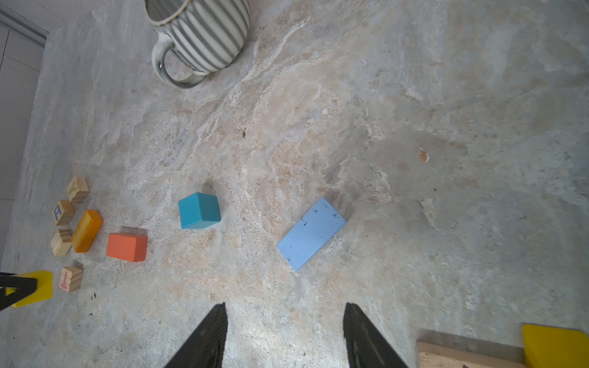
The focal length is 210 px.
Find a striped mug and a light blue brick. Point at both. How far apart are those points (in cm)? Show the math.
Striped mug: at (201, 28), depth ≈ 19.7 cm
Light blue brick: at (322, 223), depth ≈ 17.8 cm
Gap across the image ≈ 20.5 cm
Depth gap = 19.7 - 17.8 = 1.9 cm
Distance = √(gap across the image² + depth gap²) = √(20.5² + 1.9²) = 20.6 cm
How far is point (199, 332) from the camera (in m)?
0.076
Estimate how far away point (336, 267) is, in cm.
18.4
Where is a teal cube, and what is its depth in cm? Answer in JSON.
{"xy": [199, 206], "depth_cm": 21.4}
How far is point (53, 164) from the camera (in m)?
0.409
